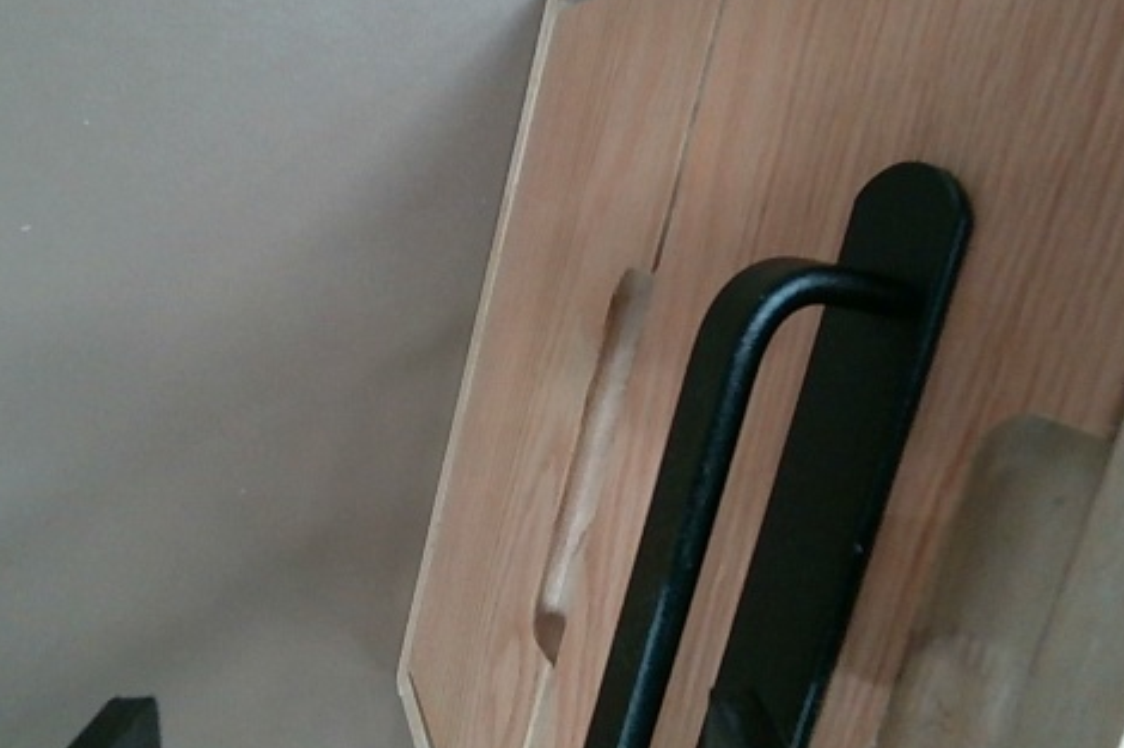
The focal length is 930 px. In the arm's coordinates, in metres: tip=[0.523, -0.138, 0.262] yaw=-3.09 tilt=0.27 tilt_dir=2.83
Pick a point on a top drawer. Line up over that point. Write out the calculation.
Top drawer: pixel (668, 237)
Spot straight below the gripper: (314, 343)
Gap right in the image ≈ 0.085 m
Gap up in the image ≈ 0.062 m
Image right, in the arm's axes = (cos(yaw), sin(yaw)) = (cos(-3.09), sin(-3.09)) = (-0.999, -0.052)
Image up, in the arm's axes = (-sin(yaw), cos(yaw)) = (0.052, -0.999)
Move = gap right * image right + gap up * image up = 0.085 * (-0.999, -0.052) + 0.062 * (0.052, -0.999) = (-0.082, -0.066) m
New position = tip + move = (0.523, -0.138) + (-0.082, -0.066) = (0.441, -0.204) m
Distance to move = sqrt((-0.082)^2 + (-0.066)^2) = 0.105 m
Lined up before the move (within 0.02 m)? 0.105 >= 0.02, so no
